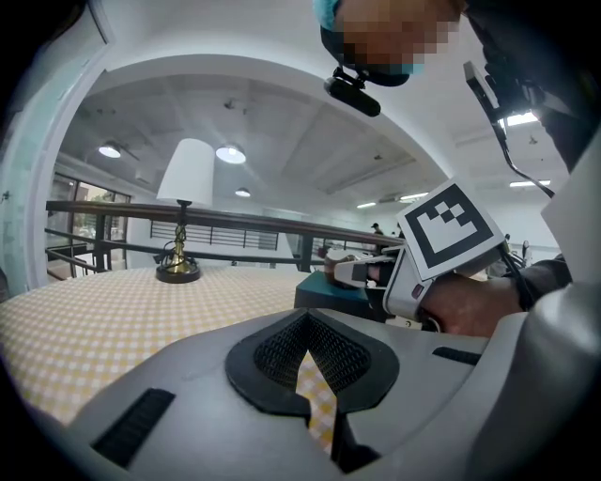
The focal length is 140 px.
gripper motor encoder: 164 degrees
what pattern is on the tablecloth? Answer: yellow and white checks
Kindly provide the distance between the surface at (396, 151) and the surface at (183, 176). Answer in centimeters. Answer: 445
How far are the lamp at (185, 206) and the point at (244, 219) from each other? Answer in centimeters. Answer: 36
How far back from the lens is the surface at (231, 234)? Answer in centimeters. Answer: 579
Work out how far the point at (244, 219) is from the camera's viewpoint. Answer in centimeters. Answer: 67
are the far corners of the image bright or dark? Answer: dark
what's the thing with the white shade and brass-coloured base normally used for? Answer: lighting up a room
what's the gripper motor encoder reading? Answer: the gripper motor encoder reads 164 degrees.
